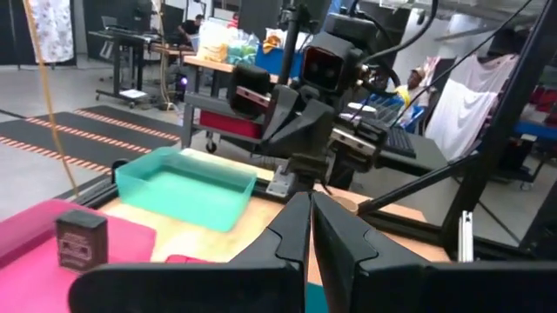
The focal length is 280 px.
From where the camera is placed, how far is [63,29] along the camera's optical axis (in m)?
5.19

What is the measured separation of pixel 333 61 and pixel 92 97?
4711 millimetres

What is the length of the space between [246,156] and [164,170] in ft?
7.34

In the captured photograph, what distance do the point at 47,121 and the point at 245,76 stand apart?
365.3cm

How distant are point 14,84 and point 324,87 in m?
5.22

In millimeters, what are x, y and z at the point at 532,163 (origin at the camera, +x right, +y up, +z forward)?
(3867, -70, 4294)

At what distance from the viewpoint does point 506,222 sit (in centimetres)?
307.3

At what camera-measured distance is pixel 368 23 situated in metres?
0.32

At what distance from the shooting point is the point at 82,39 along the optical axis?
5457 millimetres

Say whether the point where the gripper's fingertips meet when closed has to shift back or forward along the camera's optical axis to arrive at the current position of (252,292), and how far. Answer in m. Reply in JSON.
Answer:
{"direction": "back", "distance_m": 0.074}

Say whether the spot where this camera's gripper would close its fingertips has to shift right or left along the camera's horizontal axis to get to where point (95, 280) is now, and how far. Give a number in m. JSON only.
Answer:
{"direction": "left", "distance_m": 0.033}

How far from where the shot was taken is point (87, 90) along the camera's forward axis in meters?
4.27

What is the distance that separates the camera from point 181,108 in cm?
450.7

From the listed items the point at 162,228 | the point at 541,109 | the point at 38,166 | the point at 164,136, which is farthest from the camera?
the point at 541,109

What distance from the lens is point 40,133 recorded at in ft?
8.85

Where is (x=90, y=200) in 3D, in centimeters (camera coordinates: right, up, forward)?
(-35.9, -7.7, 52.5)

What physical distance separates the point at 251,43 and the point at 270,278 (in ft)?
8.58

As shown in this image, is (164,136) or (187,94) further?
(164,136)

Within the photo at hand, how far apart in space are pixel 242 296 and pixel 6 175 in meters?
2.78

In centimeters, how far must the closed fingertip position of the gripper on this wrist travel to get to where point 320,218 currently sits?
2.5

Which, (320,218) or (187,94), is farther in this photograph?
(187,94)

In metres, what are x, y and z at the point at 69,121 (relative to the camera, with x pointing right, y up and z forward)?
(-2.368, 0.426, 3.122)

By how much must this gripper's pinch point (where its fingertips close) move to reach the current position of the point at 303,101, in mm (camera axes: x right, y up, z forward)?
(14, 83, 200)

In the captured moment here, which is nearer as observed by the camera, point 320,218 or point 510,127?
point 320,218

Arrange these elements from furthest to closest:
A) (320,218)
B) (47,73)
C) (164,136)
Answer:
(47,73), (164,136), (320,218)

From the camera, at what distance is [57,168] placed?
2.22m

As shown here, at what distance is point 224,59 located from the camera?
236.0 centimetres
